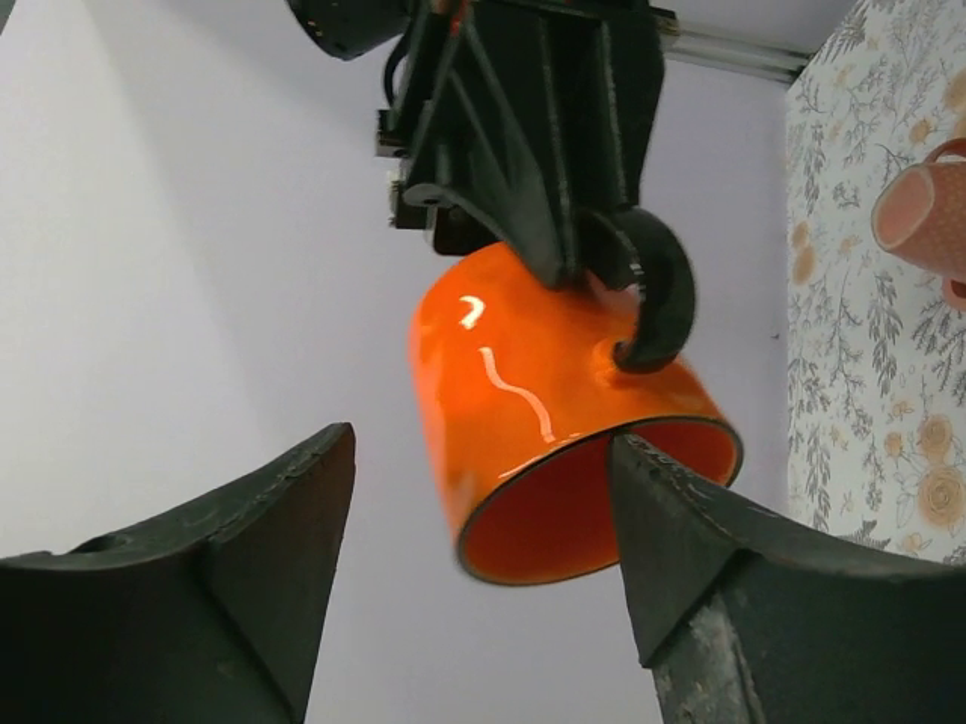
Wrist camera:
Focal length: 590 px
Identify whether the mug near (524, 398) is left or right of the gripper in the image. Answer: Right
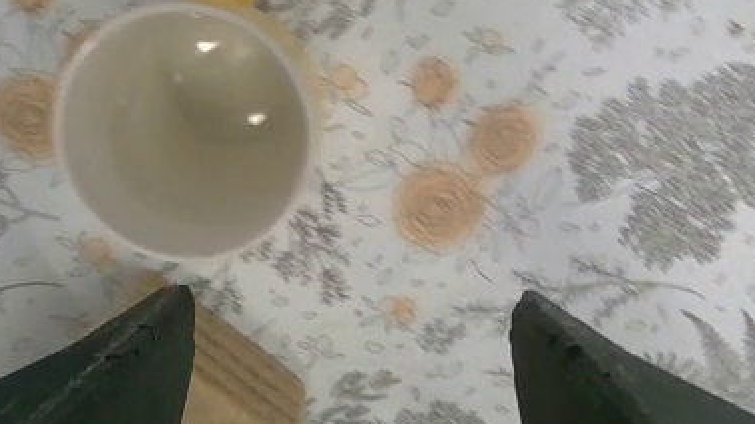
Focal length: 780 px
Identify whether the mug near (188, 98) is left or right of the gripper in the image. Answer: Left
